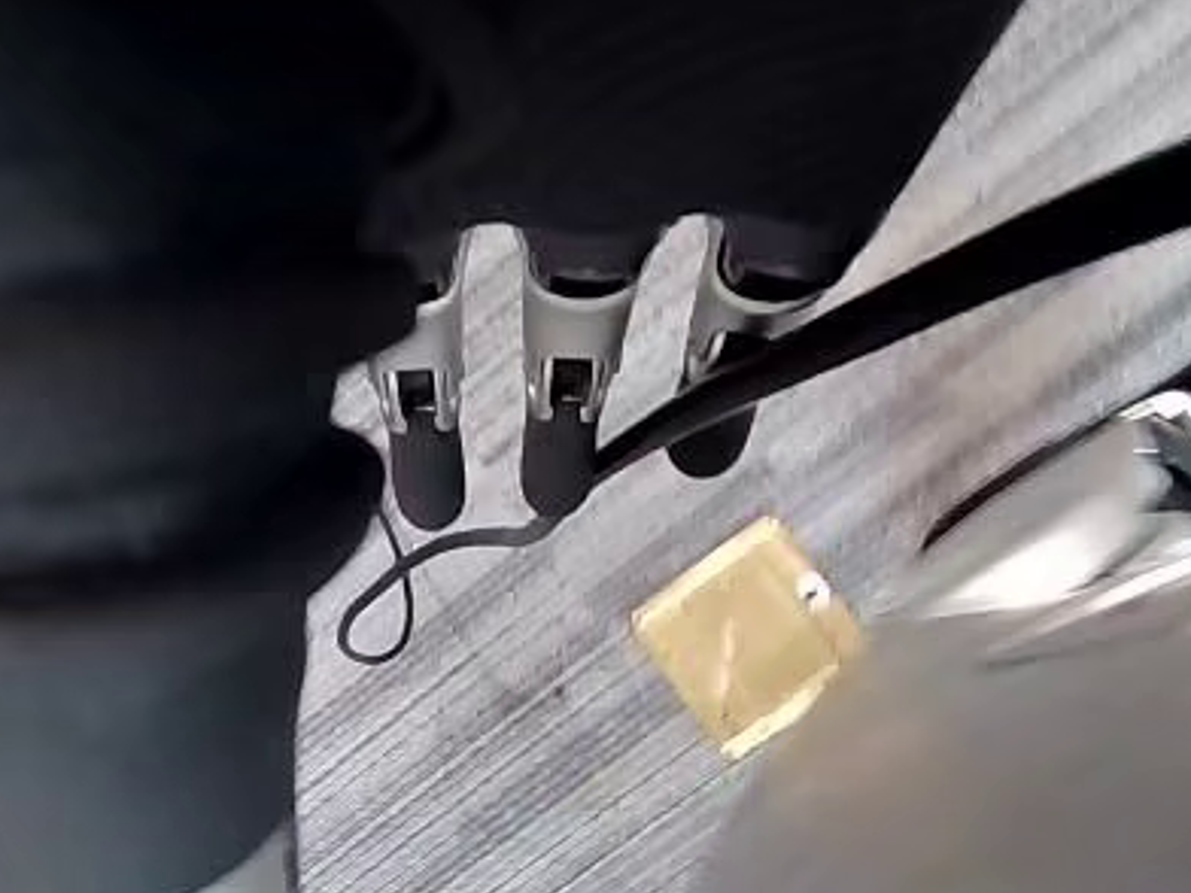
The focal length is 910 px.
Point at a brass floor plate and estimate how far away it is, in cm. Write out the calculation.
Pixel: (739, 633)
Edges: (674, 695), (825, 582)
Apparent size = √((825 - 674)² + (695 - 582)²) = 189 px
Physical size ≈ 11.3 cm
Distance = focal length × physical size / apparent size = 910 × 11.3 / 189 = 54.4 cm
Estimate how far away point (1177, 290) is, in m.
0.52
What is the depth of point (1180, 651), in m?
0.17
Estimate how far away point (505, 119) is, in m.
0.06
